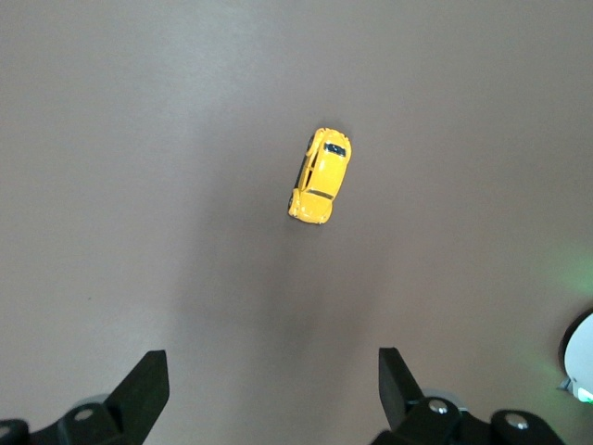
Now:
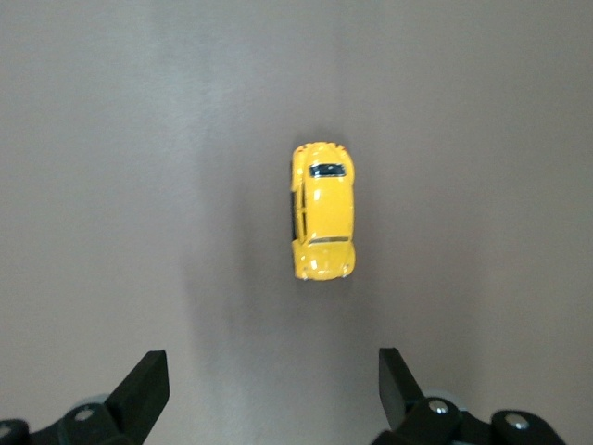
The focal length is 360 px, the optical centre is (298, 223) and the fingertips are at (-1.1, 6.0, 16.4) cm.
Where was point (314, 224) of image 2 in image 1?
[314, 181]
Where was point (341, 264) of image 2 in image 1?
[320, 214]
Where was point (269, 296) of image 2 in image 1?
[265, 219]
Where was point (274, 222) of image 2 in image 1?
[286, 172]
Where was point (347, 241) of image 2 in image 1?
[331, 200]
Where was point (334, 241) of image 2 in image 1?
[322, 196]
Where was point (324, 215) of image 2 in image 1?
[323, 177]
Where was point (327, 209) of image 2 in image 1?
[326, 174]
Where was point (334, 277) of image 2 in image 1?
[312, 222]
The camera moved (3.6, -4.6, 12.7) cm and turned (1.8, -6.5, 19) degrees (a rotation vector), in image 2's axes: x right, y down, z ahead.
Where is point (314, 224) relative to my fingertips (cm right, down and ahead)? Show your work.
Same point in image 1: (314, 181)
Lens distortion: small
With the camera's turn undone = (314, 181) rotated by (-1.8, 6.5, -19) degrees = (342, 182)
Shift in y = 182 - 224 = -42 px
Pixels from centre = 182 - 223 = -41 px
Depth = (focal length × move down - pixels from centre × move ahead) / shift = (360 × (-4.6) - (-41) × 12.7) / (-42) = (-1656 - (-520.7)) / (-42) = -1135.3 / (-42) = 27.0 cm
Right of the camera = (x - centre x) × depth / focal length = (314 - 298) × 27.0 / 360 = 1.2 cm
Down from the camera = (y - centre y) × depth / focal length = (224 - 223) × 27.0 / 360 = 0.1 cm
Offset = (right, down, depth) - fingertips = (1.2, 0.1, 27.0) - (-1.1, 6.0, 16.4) = (2.3, -5.9, 10.6) cm
Between the fingers? no
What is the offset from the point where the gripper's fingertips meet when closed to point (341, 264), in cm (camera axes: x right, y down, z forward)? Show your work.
Same point in image 1: (320, 214)
Lens distortion: small
With the camera's turn undone = (320, 214) rotated by (-1.8, 6.5, -19) degrees = (358, 212)
Shift in y = 212 - 264 = -52 px
Pixels from centre = 212 - 223 = -11 px
Depth = (focal length × move down - pixels from centre × move ahead) / shift = (360 × (-4.6) - (-11) × 12.7) / (-52) = (-1656 - (-139.7)) / (-52) = -1516.3 / (-52) = 29.2 cm
Right of the camera = (x - centre x) × depth / focal length = (341 - 298) × 29.2 / 360 = 3.5 cm
Down from the camera = (y - centre y) × depth / focal length = (264 - 223) × 29.2 / 360 = 3.3 cm
Offset = (right, down, depth) - fingertips = (3.5, 3.3, 29.2) - (-1.1, 6.0, 16.4) = (4.6, -2.7, 12.8) cm
Between the fingers? no
